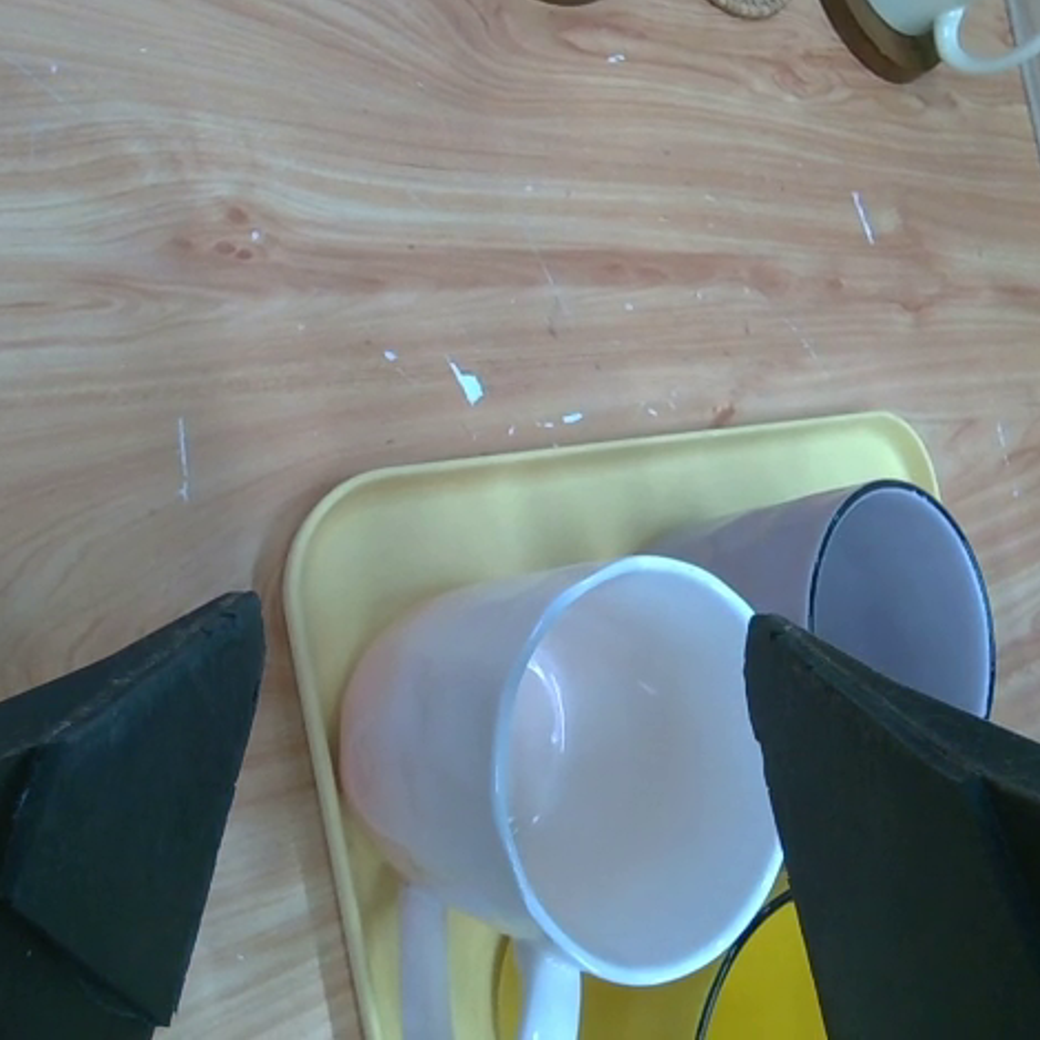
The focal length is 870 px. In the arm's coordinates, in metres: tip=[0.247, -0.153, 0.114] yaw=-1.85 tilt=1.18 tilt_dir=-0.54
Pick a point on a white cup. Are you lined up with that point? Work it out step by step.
White cup: at (552, 757)
Going straight down, the gripper lands at: (307, 653)
Gap right in the picture ~ 0.076 m
Gap up in the picture ~ -0.026 m
Picture right, in the arm's axes = (cos(yaw), sin(yaw)) = (cos(-1.85), sin(-1.85)) = (-0.276, -0.961)
Picture up, in the arm's axes = (-sin(yaw), cos(yaw)) = (0.961, -0.276)
Move = gap right * picture right + gap up * picture up = 0.076 * (-0.276, -0.961) + (-0.026) * (0.961, -0.276) = (-0.046, -0.066) m
Target = tip + move = (0.247, -0.153) + (-0.046, -0.066) = (0.201, -0.219) m
Length of the move = sqrt((-0.046)**2 + (-0.066)**2) = 0.080 m
Lined up (within 0.02 m)? 0.080 >= 0.02, so no
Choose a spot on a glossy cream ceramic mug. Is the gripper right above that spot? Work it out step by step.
Glossy cream ceramic mug: at (917, 9)
Going straight down, the gripper lands at: (307, 653)
Gap right in the picture ~ 0.279 m
Gap up in the picture ~ 0.337 m
Picture right, in the arm's axes = (cos(yaw), sin(yaw)) = (cos(-1.85), sin(-1.85)) = (-0.276, -0.961)
Picture up, in the arm's axes = (-sin(yaw), cos(yaw)) = (0.961, -0.276)
Move = gap right * picture right + gap up * picture up = 0.279 * (-0.276, -0.961) + 0.337 * (0.961, -0.276) = (0.247, -0.361) m
Target = tip + move = (0.247, -0.153) + (0.247, -0.361) = (0.494, -0.514) m
Length of the move = sqrt(0.247**2 + (-0.361)**2) = 0.437 m
Lined up (within 0.02 m)? 0.437 >= 0.02, so no
